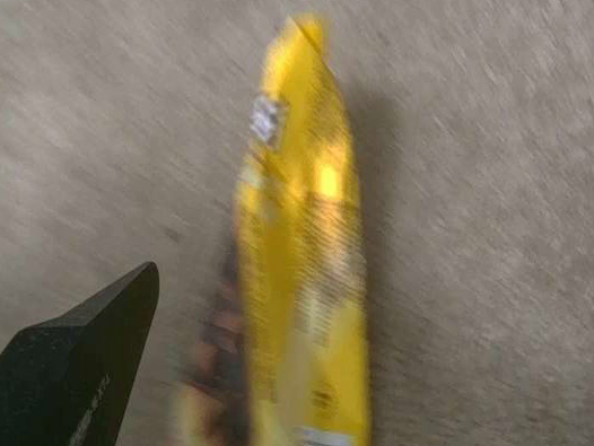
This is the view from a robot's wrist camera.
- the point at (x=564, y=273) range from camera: 8.2 inches.
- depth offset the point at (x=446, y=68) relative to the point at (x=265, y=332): 2.4 inches.
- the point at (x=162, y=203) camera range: 10.5 inches.
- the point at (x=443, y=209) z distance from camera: 9.0 inches.
